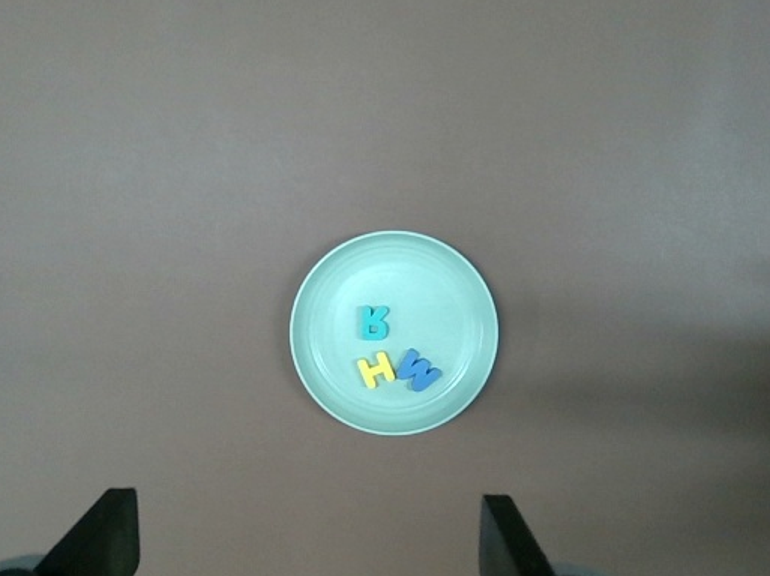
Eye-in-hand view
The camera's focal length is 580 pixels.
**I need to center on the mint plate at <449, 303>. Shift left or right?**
Looks like right.

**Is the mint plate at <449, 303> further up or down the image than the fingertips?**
In the image, the mint plate at <449, 303> appears further up.

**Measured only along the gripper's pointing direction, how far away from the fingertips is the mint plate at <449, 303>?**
That'd be 411 millimeters.

